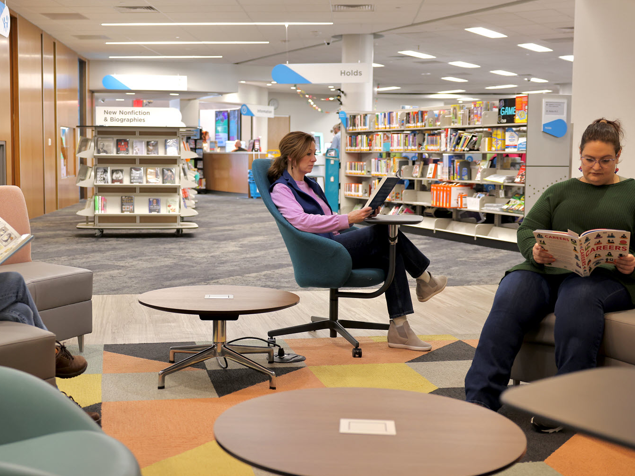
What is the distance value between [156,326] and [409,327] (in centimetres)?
152

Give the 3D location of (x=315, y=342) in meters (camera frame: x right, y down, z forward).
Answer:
(-0.01, 0.58, 4.08)

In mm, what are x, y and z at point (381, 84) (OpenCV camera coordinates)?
(1804, -4366, 21070)

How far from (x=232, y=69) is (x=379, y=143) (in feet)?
22.3

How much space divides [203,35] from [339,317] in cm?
908

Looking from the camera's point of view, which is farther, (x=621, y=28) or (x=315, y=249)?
(x=621, y=28)

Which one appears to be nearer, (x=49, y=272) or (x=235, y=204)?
(x=49, y=272)

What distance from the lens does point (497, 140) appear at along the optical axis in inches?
359

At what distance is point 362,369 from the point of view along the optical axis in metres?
3.52

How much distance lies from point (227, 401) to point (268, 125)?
20.4m

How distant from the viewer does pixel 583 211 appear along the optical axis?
3091 mm

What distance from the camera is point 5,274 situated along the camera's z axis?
8.92 ft

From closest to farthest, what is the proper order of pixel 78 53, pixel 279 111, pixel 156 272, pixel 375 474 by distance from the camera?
pixel 375 474
pixel 156 272
pixel 78 53
pixel 279 111

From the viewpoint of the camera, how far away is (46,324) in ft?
11.2

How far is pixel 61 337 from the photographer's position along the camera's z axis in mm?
3499

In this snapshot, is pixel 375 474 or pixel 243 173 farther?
pixel 243 173

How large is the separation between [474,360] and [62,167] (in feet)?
41.7

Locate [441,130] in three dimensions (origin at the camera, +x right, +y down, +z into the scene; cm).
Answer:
(171, -149, 1027)

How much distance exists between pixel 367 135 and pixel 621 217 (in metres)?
9.35

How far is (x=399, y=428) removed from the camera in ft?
5.62

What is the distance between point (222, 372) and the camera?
3432 millimetres

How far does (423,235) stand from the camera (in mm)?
10240

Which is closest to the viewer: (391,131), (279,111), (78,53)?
(391,131)
